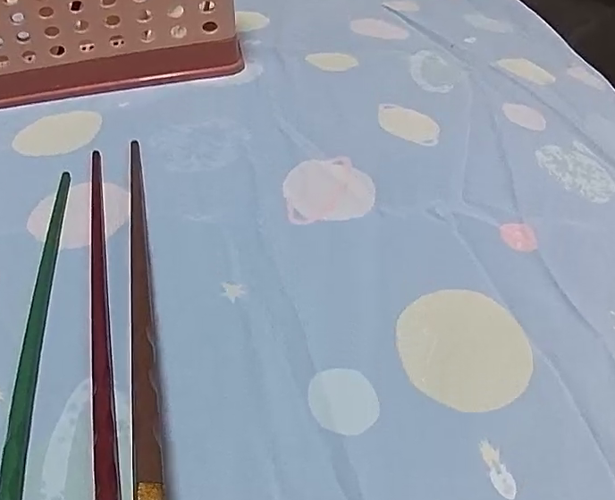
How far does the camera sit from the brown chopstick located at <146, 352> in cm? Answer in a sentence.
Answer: From where the picture was taken, the brown chopstick located at <146, 352> is about 18 cm away.
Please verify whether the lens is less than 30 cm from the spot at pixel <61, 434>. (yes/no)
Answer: Yes
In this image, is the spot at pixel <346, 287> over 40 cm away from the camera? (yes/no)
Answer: No
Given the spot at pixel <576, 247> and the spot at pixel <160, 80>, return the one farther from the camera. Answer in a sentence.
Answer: Between the spot at pixel <576, 247> and the spot at pixel <160, 80>, the one lying at greater depth is the spot at pixel <160, 80>.
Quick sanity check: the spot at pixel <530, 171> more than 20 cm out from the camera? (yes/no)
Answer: Yes
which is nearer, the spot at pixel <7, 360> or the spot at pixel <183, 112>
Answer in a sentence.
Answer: Of the spot at pixel <7, 360> and the spot at pixel <183, 112>, the shallower in depth is the spot at pixel <7, 360>.
